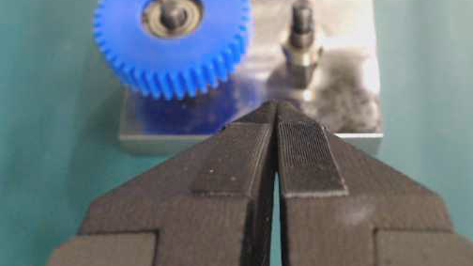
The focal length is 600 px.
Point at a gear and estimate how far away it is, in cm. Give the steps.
Pixel: (174, 23)
Edge pixels: (94, 26), (251, 26)
Apparent size = 251 − 94 = 157 px
Real size ≈ 8.4 cm
Depth = focal length × real size / apparent size = 600 × 8.4 / 157 = 32.1 cm
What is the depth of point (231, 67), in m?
0.317
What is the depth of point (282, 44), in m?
0.337
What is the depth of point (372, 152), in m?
0.349
